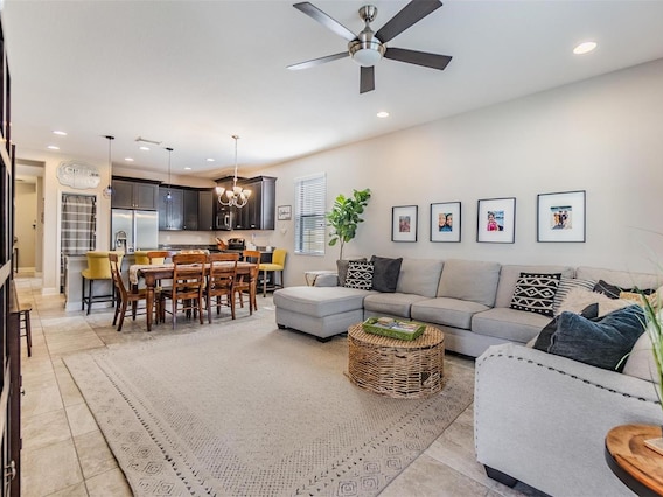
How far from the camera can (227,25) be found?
255cm

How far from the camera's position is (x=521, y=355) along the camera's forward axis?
1.52 m

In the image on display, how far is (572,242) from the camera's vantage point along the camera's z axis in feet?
11.1

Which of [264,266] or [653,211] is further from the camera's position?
[264,266]

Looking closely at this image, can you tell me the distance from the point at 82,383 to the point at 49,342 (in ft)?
4.93

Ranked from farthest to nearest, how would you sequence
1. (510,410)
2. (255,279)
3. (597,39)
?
1. (255,279)
2. (597,39)
3. (510,410)

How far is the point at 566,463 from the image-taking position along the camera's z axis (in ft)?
4.45

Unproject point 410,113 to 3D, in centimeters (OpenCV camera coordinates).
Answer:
(101, -172, 425)

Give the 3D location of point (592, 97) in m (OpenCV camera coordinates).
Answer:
(2.59, -1.50, 3.26)

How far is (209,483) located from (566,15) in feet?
12.0

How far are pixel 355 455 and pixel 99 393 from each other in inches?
78.5

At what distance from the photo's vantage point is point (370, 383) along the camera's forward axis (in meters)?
2.58

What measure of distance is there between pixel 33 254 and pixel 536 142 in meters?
13.1

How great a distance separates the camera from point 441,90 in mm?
3576

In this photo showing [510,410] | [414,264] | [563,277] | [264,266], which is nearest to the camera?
[510,410]

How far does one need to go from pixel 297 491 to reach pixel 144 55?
3516mm

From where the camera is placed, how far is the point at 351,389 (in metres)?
2.61

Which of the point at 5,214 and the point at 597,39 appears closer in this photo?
the point at 5,214

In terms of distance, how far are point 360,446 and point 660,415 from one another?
1.36 metres

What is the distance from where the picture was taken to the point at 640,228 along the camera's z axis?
2.98 m

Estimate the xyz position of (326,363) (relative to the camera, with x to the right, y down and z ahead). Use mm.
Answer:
(-46, 1075, 3133)

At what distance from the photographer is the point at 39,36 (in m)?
2.76

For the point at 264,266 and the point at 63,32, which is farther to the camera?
the point at 264,266
